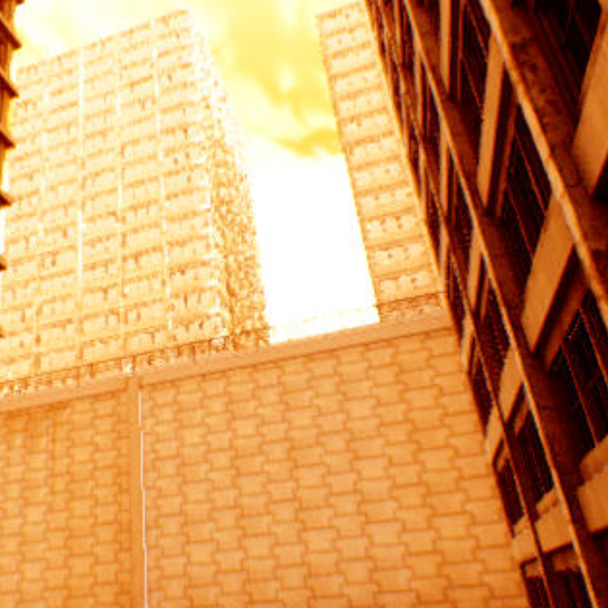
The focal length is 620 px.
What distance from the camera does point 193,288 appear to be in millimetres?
59685

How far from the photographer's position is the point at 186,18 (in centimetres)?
7602

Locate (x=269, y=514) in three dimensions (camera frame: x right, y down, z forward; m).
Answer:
(-2.55, 14.00, 40.70)

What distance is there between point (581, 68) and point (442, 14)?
18.6 ft

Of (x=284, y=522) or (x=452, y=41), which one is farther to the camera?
(x=284, y=522)

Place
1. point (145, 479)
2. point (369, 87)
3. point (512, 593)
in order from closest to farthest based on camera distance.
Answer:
point (512, 593) → point (145, 479) → point (369, 87)

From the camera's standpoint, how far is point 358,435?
4191 centimetres

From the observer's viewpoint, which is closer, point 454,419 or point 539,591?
point 539,591

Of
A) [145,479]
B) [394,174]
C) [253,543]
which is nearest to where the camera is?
[253,543]

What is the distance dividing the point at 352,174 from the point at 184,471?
33372mm

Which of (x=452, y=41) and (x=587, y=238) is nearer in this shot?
(x=587, y=238)

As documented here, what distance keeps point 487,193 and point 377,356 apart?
105 ft

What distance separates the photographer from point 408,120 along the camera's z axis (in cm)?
2377

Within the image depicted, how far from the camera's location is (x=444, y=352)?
142 feet

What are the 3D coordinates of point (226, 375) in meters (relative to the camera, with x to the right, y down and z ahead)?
(-5.97, 5.35, 45.29)

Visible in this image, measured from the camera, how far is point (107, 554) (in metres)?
41.3

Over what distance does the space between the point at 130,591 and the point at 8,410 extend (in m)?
18.0

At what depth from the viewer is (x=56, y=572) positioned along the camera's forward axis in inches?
1626

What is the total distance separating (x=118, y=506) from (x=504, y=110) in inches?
1585

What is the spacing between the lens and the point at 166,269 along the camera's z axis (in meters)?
61.0

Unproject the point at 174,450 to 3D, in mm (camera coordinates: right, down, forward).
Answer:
(-9576, 10711, 43586)

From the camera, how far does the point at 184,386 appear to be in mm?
45518

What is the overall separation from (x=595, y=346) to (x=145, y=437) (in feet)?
132
